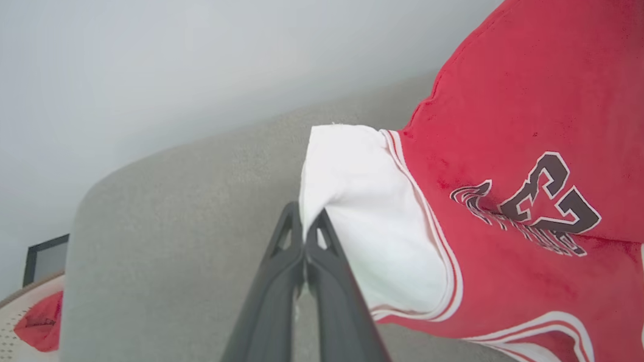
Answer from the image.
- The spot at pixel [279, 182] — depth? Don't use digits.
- three hundred fifty-two millimetres
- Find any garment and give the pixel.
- [529, 132]
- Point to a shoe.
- shoe not visible
